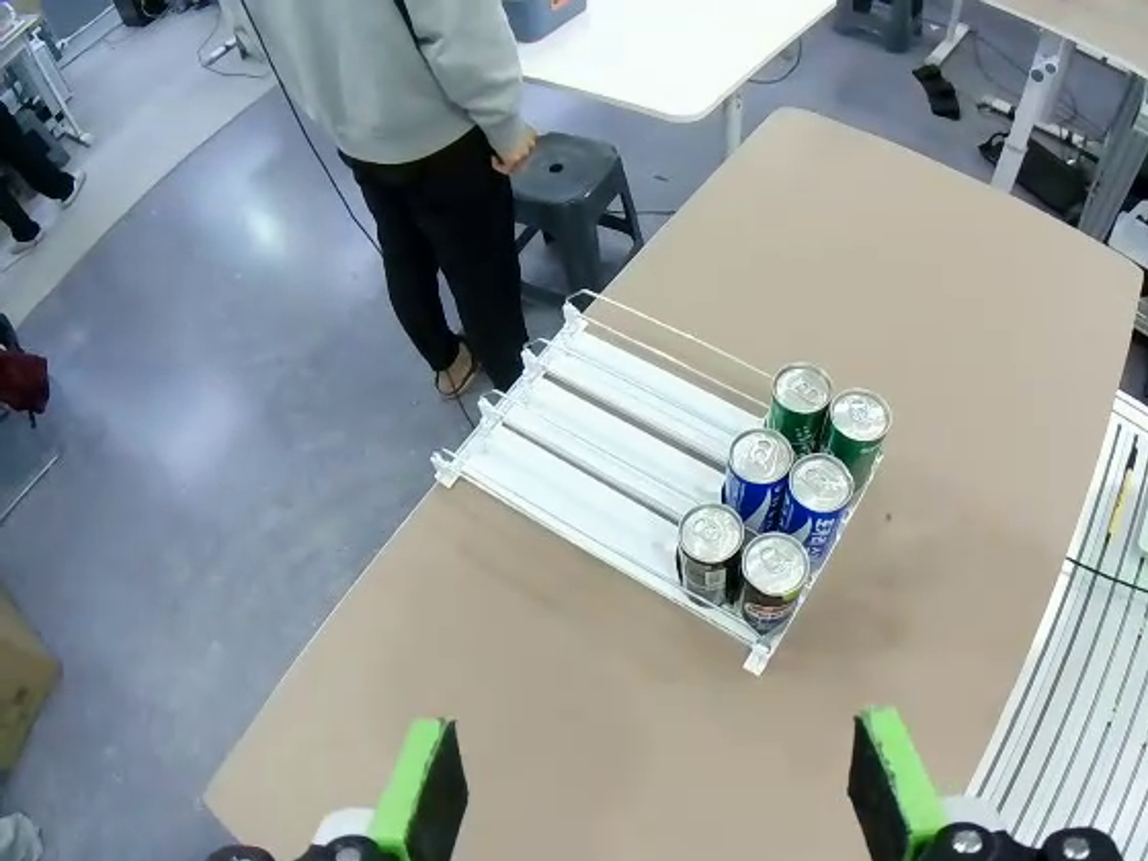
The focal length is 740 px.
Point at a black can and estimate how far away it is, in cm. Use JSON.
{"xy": [708, 554], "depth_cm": 56.4}
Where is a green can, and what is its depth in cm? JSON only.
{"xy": [800, 398], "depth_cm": 60.2}
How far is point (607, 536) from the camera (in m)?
0.701
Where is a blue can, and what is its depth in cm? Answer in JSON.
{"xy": [753, 490], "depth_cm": 58.3}
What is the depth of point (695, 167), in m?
2.217
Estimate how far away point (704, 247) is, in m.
0.873
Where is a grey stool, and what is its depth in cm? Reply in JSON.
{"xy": [570, 179], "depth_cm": 162.7}
